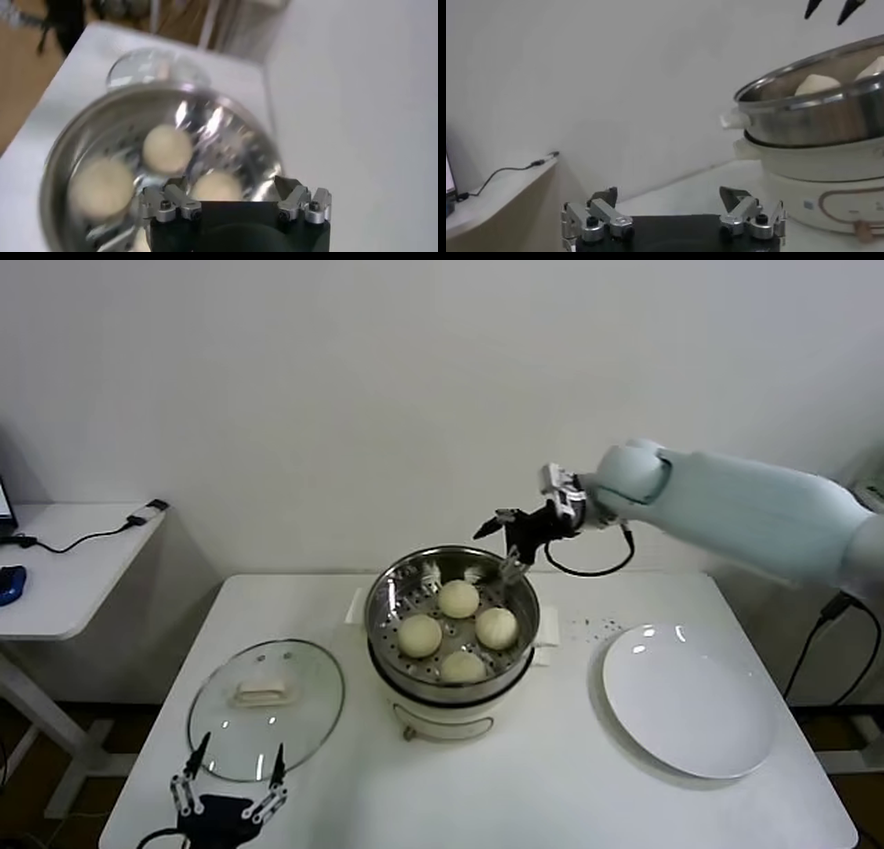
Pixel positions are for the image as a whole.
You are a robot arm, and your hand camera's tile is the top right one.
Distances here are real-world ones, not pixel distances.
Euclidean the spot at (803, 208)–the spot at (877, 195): 3.7 inches
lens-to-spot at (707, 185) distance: 26.0 inches
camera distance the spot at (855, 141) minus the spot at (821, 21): -14.2 inches
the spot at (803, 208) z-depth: 15.2 inches
